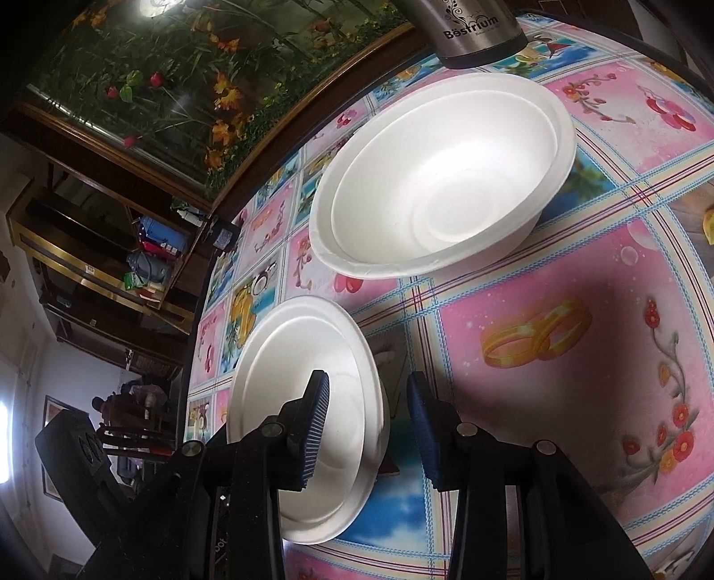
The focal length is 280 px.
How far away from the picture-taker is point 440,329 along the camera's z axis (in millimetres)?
135

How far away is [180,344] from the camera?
3.25 metres

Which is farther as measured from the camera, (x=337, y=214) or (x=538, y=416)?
(x=337, y=214)

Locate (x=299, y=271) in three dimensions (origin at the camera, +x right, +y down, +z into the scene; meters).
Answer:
(-0.061, -0.033, 0.253)

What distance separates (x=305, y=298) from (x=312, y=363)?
4.8 centimetres

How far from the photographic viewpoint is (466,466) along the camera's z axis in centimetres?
6.5

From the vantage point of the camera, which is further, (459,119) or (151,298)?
(151,298)

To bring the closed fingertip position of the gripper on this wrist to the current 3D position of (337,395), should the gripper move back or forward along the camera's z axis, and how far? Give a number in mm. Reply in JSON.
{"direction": "forward", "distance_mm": 31}

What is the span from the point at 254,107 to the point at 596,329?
50.71 inches

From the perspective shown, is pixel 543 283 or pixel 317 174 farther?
pixel 317 174

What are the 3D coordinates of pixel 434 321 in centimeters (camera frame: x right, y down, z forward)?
(3.6, 0.7, 13.9)

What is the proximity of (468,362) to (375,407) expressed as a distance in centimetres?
5.2

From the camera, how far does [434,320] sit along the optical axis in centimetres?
14.0

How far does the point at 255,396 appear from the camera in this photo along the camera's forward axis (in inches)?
6.74

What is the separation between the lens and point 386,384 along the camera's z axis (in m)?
0.14

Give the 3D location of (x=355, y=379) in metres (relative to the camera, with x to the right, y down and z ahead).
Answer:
(-0.005, 0.041, 0.154)

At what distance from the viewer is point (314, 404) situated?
0.321 feet

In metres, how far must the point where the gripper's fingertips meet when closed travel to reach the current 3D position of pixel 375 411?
0.04

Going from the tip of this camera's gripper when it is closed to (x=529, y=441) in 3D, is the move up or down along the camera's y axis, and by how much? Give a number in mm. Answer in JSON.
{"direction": "down", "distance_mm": 18}

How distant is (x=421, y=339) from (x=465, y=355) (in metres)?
0.03

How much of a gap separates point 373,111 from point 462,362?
33.8 centimetres

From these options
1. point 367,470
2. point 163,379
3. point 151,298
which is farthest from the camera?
point 163,379

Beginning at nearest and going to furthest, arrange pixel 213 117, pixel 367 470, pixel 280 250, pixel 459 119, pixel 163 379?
1. pixel 367 470
2. pixel 459 119
3. pixel 280 250
4. pixel 213 117
5. pixel 163 379

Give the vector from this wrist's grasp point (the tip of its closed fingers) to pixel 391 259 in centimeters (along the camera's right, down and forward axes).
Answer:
(1.4, -6.3, 2.3)

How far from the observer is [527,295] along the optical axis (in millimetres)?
110

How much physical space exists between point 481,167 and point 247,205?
19.35 inches

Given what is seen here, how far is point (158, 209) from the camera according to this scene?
3.786ft
